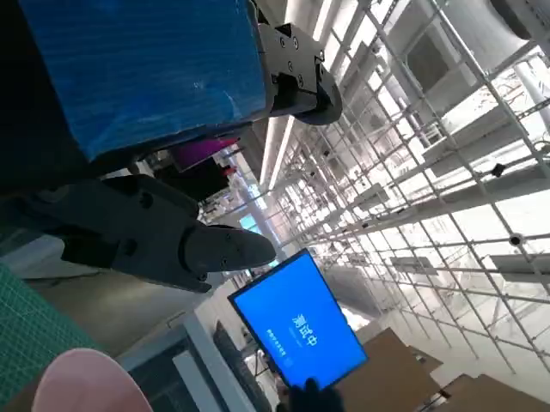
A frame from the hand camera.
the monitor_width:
29.1 centimetres
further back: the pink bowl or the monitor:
the monitor
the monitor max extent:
44.9 centimetres
